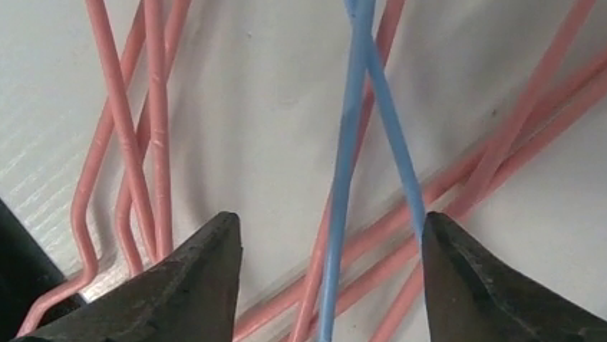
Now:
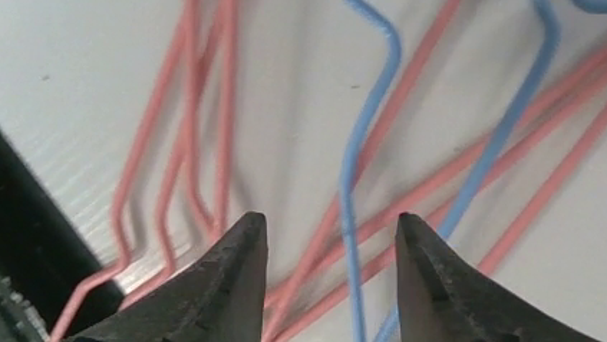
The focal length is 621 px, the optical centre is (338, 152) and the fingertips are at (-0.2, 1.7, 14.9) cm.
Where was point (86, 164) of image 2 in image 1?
[31, 141]
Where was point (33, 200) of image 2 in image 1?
out of view
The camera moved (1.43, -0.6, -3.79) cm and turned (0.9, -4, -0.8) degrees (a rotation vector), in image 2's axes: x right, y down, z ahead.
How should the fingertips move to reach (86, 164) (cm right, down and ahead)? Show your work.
In image 1: (31, 141)
Lens distortion: small
With the camera's turn undone = (31, 141) rotated by (-0.9, 4, 0.8) degrees = (83, 147)
Disparity in y = 147 - 164 = -17 px
Pixels from centre = 147 - 152 = -5 px
Depth = (focal length · move down - pixels from centre · move ahead) / disparity = (621 · (-0.6) - (-5) · (-3.79)) / (-17) = (-372.6 - 18.95) / (-17) = -391.55 / (-17) = 23.0 cm
Right of the camera = (x - centre x) · depth / focal length = (86 - 338) · 23.0 / 621 = -9.3 cm
Down from the camera = (y - centre y) · depth / focal length = (164 - 152) · 23.0 / 621 = 0.4 cm
From the fingertips = (right, down, depth) - fingertips = (-9.3, 0.4, 23.0) - (-0.2, 1.7, 14.9) = (-9.1, -1.3, 8.1) cm
Between the fingers? no
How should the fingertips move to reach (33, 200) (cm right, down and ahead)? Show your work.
In image 1: out of view, so can't triangulate
Depth by eye ≈ 25.3 cm
Right of the camera = (x - centre x) · depth / focal length = (33 - 338) · 25.3 / 621 = -12.4 cm
Down from the camera = (y - centre y) · depth / focal length = (200 - 152) · 25.3 / 621 = 2.0 cm
From the fingertips = (right, down, depth) - fingertips = (-12.4, 2.0, 25.3) - (-0.2, 1.7, 14.9) = (-12.2, 0.3, 10.4) cm
Between the fingers? no
